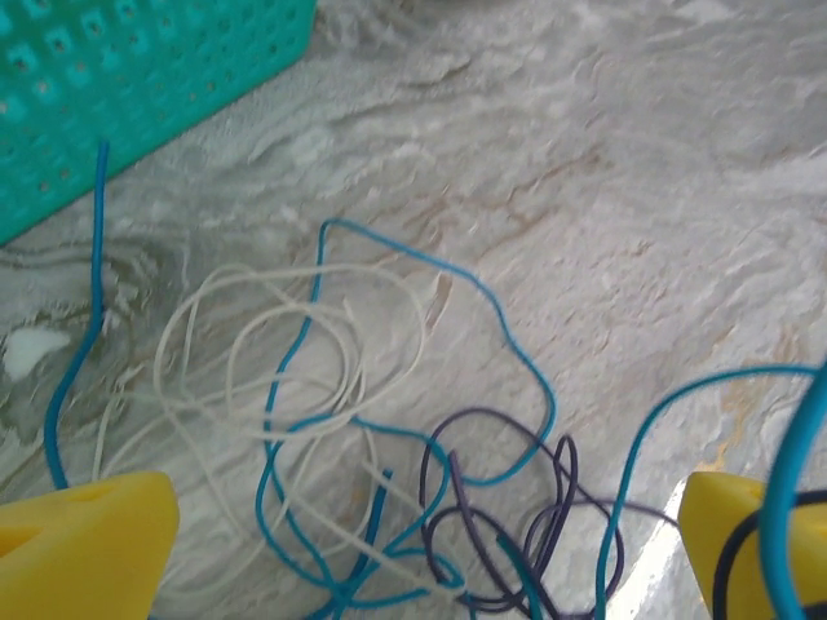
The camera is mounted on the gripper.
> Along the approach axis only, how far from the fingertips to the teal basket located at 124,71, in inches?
The teal basket located at 124,71 is 4.5 in ahead.
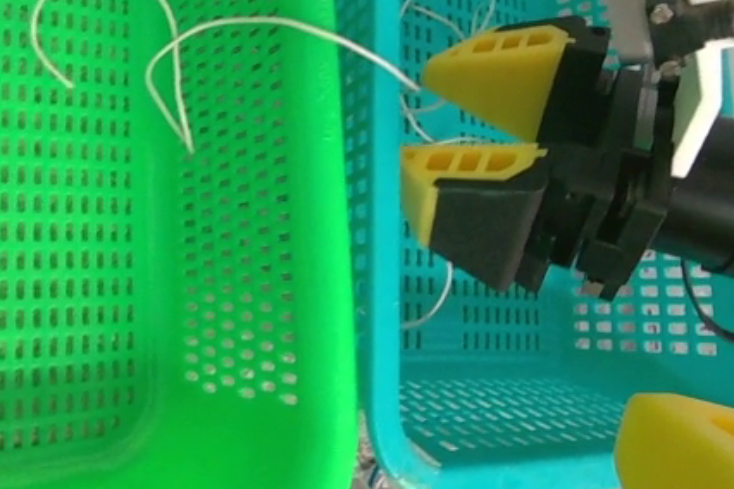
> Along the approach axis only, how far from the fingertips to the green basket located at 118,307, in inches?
The green basket located at 118,307 is 6.7 in ahead.
